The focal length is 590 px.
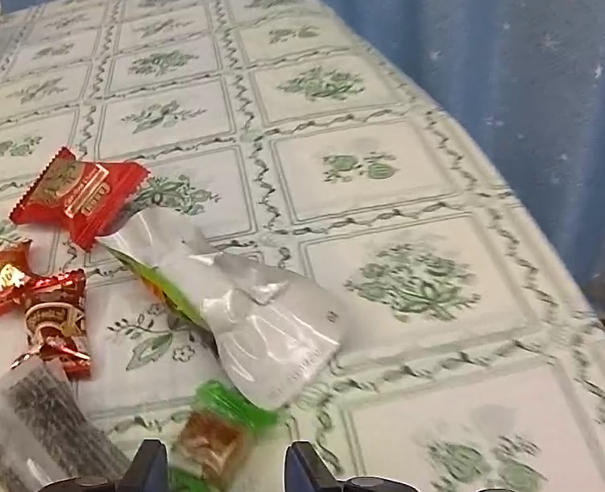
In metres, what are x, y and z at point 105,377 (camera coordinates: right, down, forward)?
(-0.077, 0.051, 0.225)

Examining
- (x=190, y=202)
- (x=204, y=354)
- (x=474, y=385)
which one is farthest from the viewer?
(x=190, y=202)

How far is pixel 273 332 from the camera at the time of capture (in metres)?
0.223

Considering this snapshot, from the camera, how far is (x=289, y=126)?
0.346m

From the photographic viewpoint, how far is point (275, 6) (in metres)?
0.494

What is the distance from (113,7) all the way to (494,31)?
1.592ft

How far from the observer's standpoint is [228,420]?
19.1 cm

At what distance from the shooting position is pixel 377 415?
204 mm

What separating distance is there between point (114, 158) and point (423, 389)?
0.224m

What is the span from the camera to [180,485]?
0.596ft

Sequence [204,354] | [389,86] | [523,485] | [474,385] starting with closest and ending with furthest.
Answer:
[523,485] → [474,385] → [204,354] → [389,86]

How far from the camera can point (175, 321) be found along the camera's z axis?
24.5cm

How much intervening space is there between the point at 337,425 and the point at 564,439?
81 millimetres

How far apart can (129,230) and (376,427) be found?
0.135m

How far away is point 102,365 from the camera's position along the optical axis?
23.0cm

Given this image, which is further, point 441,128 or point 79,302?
point 441,128

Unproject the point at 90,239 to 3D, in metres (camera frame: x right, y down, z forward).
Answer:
(-0.100, -0.004, 0.275)

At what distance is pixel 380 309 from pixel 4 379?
151 millimetres

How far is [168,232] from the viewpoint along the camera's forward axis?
25.2cm

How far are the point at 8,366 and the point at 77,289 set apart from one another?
46 mm

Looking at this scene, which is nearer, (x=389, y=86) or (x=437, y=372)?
(x=437, y=372)

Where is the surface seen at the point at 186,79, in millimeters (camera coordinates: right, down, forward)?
(-78, -118, 407)
